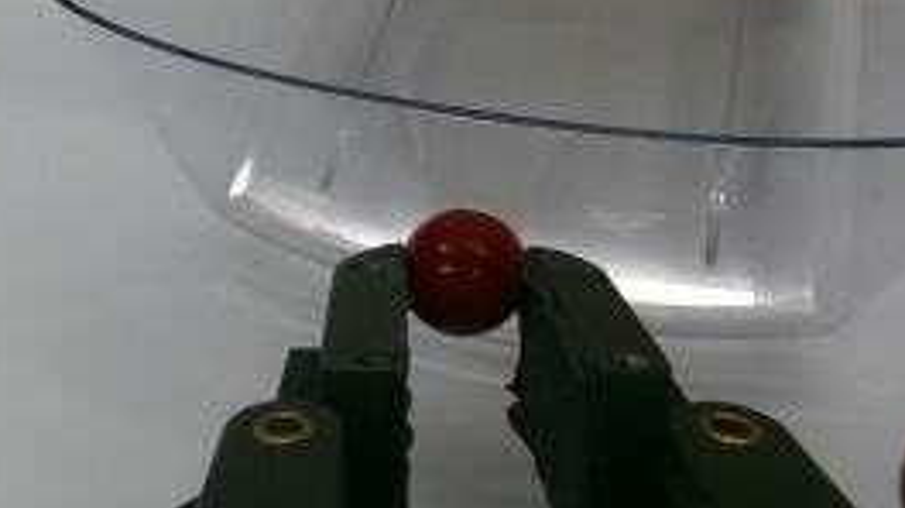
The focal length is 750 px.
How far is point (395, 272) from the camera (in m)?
0.097
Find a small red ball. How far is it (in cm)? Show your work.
Location: (461, 252)
Edges: (464, 211), (464, 334)
Size in pixels = 334 - 211 = 123 px
Physical size: about 1.7 cm
Depth = focal length * physical size / size in pixels = 750 * 1.7 / 123 = 10.4 cm
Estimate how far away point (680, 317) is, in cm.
14.5
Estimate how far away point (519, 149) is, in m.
0.170
